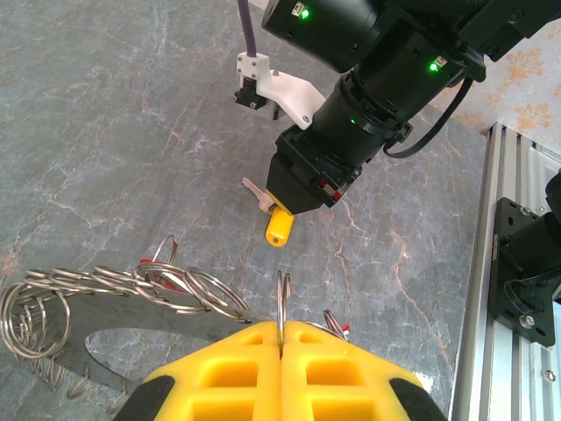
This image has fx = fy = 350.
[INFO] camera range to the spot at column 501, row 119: 24.0 inches
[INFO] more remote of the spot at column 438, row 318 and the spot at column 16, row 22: the spot at column 16, row 22
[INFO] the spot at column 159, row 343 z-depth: 10.0 inches
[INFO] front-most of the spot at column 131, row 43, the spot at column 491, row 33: the spot at column 491, row 33
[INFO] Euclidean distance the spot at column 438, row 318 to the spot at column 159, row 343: 10.3 inches
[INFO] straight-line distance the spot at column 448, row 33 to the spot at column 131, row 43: 15.9 inches
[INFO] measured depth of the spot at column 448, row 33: 7.7 inches
